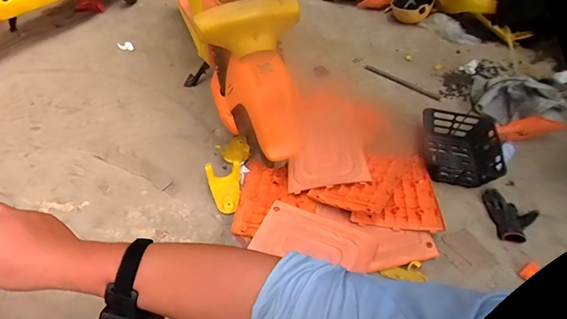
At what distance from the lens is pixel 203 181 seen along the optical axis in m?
1.332

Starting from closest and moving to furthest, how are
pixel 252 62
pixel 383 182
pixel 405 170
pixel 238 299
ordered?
pixel 238 299
pixel 252 62
pixel 383 182
pixel 405 170

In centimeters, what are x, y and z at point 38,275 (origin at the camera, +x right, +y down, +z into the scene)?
(-26.0, 12.3, 38.4)

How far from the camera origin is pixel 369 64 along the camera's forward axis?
91.30 inches

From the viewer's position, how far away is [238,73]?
45.90 inches

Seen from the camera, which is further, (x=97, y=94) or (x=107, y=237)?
(x=97, y=94)

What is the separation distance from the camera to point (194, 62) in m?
1.952

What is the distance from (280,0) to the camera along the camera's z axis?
3.484ft

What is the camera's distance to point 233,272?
40.1 cm

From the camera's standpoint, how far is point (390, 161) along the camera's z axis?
4.571 ft

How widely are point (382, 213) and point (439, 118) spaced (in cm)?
68.7

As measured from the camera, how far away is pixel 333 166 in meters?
1.297

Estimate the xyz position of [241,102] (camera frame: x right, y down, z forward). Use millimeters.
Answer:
(-138, -188, 1194)

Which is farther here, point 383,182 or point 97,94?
point 97,94

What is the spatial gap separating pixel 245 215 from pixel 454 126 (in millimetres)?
1095

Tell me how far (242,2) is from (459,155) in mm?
1151

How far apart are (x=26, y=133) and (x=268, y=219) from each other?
3.541 feet

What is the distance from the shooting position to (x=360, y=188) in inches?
49.39

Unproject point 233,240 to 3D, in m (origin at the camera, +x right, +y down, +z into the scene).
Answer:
(-0.161, 0.261, 1.169)

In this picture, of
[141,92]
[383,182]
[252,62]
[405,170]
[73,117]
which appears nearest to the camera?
[252,62]

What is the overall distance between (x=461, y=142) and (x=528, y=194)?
0.343m

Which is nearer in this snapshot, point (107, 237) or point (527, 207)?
point (107, 237)

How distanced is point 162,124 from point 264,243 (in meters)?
0.759
